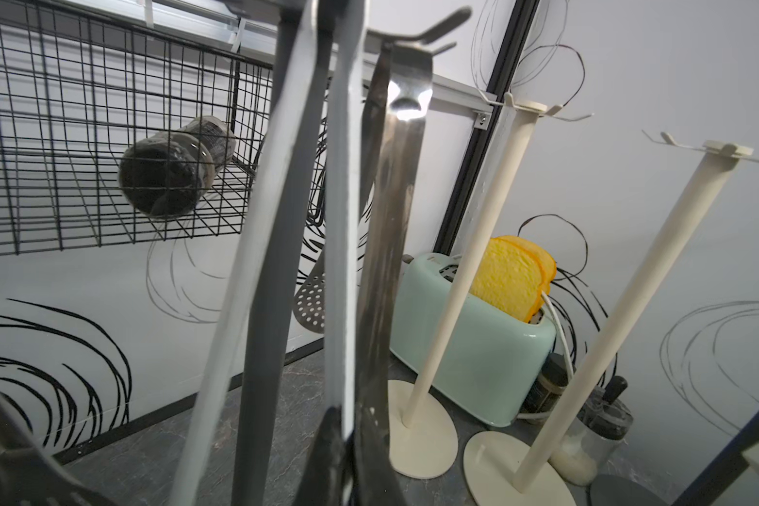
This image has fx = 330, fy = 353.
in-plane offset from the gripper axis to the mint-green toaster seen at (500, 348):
21 centimetres to the right / 24 centimetres down
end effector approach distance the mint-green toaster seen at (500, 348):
26 centimetres
